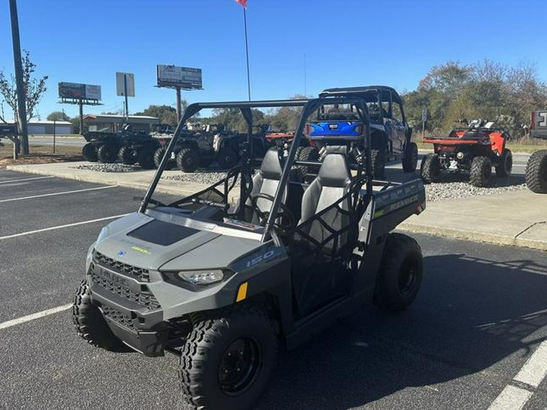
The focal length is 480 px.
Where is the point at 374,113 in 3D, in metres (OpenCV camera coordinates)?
(2.56, -2.33, 12.10)

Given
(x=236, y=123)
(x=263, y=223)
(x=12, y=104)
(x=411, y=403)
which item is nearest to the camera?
(x=411, y=403)

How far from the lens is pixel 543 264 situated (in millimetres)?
5550

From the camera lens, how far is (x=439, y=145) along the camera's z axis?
12213 mm

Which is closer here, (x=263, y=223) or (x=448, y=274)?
(x=263, y=223)

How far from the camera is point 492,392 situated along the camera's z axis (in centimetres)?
300

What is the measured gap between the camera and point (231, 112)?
6.45 meters

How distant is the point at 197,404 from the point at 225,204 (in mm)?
1809

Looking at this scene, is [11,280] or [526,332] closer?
[526,332]

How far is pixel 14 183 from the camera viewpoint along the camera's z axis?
45.1 feet

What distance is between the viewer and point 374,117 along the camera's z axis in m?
12.0

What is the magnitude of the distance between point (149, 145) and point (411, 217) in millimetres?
11476

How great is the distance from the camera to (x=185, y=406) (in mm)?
2887

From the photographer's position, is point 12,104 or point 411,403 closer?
point 411,403

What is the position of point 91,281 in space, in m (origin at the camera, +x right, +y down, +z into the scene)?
(-1.19, 0.50, 3.16)

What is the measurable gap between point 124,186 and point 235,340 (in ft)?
35.2

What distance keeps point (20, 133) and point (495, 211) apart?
67.9 ft

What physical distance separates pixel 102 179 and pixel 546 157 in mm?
11265

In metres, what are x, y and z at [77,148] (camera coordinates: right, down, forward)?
(-12.03, -3.44, 29.40)

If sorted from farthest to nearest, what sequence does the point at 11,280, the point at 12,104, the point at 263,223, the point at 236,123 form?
the point at 12,104 > the point at 236,123 > the point at 11,280 > the point at 263,223

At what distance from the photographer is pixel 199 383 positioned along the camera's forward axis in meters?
2.60

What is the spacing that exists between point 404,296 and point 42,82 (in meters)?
27.9

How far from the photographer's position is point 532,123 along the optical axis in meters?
9.95
